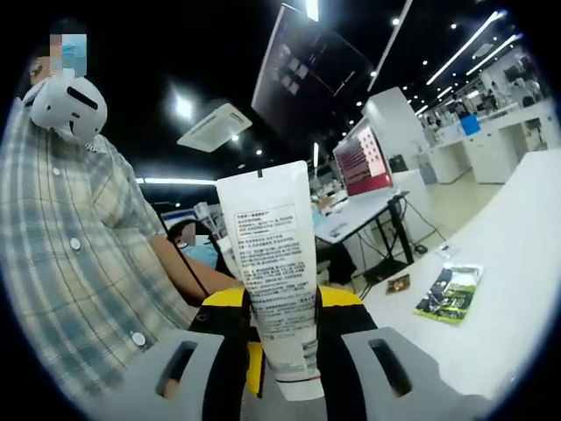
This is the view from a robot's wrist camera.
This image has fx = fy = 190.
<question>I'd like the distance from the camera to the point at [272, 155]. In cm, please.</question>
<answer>492.2cm</answer>
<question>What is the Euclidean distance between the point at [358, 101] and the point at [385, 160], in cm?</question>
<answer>461.2cm</answer>
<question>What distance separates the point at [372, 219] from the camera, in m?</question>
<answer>0.436m</answer>
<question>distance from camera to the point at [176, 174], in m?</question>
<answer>3.498m</answer>
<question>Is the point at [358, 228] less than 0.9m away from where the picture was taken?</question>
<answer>yep</answer>
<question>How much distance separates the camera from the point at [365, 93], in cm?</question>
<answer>360.7cm</answer>
